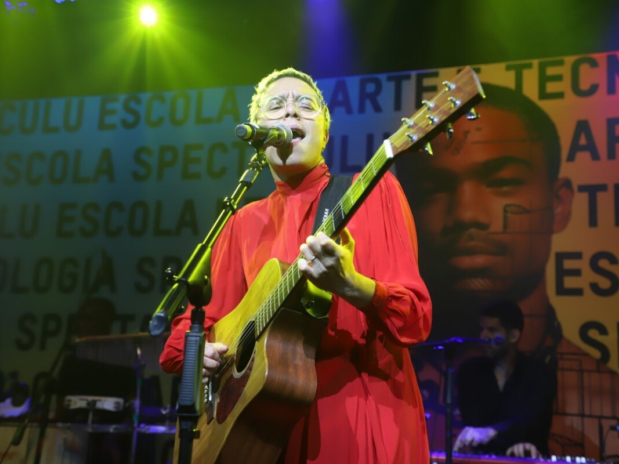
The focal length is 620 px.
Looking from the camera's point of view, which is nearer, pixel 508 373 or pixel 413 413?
pixel 413 413

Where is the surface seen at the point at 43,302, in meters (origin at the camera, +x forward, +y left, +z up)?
(5.86, 2.48, -0.66)

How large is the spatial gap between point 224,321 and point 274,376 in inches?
26.2

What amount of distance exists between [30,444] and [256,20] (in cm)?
411

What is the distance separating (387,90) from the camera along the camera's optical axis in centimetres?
522

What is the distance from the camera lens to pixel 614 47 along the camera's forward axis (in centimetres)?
468

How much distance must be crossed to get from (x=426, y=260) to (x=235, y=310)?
2.95m

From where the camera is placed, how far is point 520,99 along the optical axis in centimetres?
496

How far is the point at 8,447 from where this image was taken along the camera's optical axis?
5.48 meters

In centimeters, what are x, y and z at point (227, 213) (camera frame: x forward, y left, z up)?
(207, 27, 6)

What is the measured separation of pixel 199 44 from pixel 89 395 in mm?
3213

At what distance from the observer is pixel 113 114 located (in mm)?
6020

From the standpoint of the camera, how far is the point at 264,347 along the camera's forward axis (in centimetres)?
182

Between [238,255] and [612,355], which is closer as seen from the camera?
[238,255]

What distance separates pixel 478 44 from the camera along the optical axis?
4846mm

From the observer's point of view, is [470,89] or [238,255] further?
[238,255]

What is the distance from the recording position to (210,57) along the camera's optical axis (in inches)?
218

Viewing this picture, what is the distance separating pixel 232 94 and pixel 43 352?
2.92 meters

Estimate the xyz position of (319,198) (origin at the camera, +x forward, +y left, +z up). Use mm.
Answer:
(2218, -37, 121)

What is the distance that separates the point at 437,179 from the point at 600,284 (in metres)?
1.46

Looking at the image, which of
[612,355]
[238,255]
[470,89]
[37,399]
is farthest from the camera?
[37,399]

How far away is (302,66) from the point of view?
5275 millimetres

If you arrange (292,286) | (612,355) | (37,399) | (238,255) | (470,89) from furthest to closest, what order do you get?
1. (37,399)
2. (612,355)
3. (238,255)
4. (292,286)
5. (470,89)
